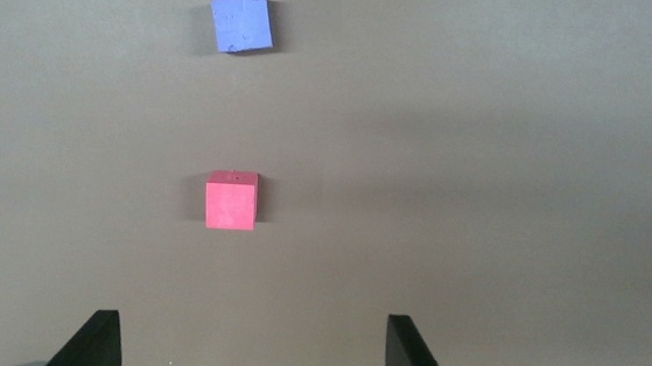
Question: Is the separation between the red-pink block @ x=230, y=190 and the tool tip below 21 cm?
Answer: no

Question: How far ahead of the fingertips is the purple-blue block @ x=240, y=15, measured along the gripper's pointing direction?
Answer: 36.1 cm more.

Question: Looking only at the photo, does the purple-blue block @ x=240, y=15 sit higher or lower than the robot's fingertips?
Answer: The purple-blue block @ x=240, y=15 is higher in the photo.

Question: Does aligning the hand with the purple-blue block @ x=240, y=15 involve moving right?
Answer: no

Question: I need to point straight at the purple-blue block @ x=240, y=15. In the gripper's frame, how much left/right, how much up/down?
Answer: Shift 3.7 cm to the left and 20.4 cm up.

